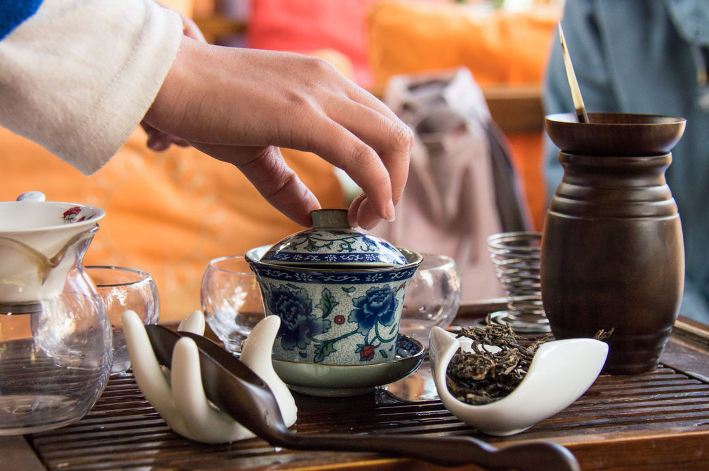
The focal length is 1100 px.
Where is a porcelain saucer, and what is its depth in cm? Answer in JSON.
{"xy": [351, 373], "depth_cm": 63.2}
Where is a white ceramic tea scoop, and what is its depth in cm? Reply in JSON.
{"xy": [535, 388], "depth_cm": 58.6}
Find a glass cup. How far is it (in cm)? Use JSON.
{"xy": [123, 299], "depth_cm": 72.0}
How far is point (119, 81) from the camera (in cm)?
59.7
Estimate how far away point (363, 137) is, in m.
0.649
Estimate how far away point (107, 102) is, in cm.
59.8
